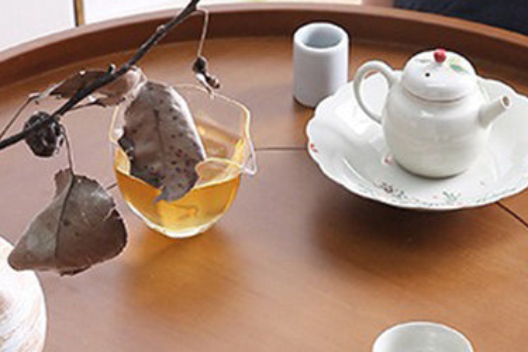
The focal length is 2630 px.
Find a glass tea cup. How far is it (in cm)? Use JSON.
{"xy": [210, 171], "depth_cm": 175.2}
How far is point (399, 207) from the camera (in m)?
1.793
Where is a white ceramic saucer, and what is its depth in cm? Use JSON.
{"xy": [397, 186], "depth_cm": 179.0}
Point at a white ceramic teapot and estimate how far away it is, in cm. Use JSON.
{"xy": [432, 111], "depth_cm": 176.7}
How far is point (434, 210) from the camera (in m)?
1.778
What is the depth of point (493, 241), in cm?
176.9
